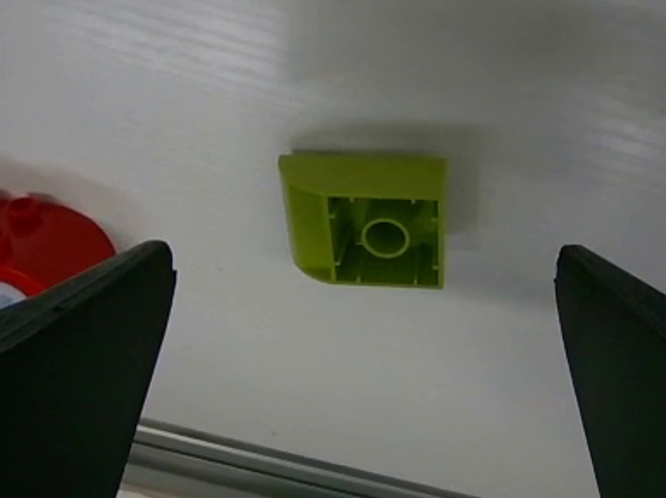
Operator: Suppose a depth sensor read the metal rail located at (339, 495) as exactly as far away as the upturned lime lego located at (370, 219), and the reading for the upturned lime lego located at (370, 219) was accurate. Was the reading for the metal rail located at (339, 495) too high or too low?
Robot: Too low
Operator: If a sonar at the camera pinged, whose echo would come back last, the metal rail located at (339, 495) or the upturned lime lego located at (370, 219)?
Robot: The metal rail
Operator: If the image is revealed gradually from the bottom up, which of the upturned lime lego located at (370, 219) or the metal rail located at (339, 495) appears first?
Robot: The metal rail
